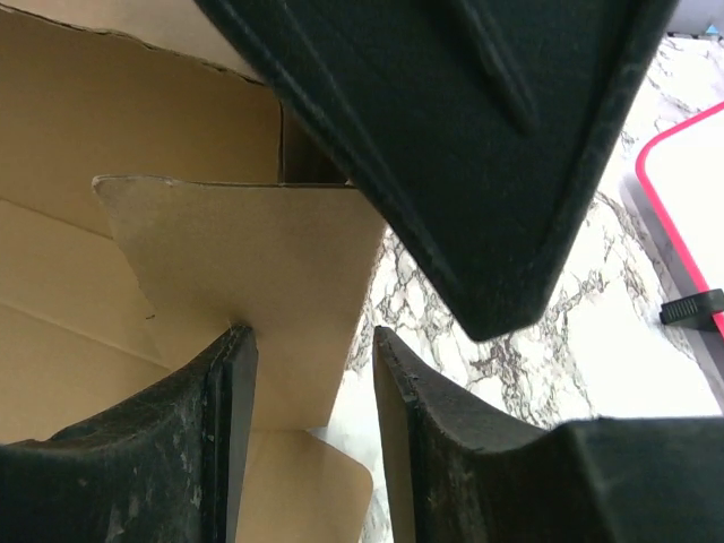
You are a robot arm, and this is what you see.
Compute the depth of the spot at 177,348 in camera coordinates.
A) 0.075 m
B) 0.160 m
B
Is the spot at 354,436 more distant from the camera than 0.61 m?
A) Yes
B) No
B
distance camera the spot at 375,290
A) 0.297 m
B) 0.187 m
A
What is the range offset of the spot at 644,321 behind the spot at 431,450?
A) 0.127 m
B) 0.492 m
C) 0.249 m
D) 0.064 m
C
Based on this photo, what's the distance between the spot at 644,321 and the spot at 431,450?
A) 0.300 m
B) 0.504 m
A
Say whether the spot at 703,431 sits closer to the lens than the spot at 162,428 does.
A) Yes
B) No
A
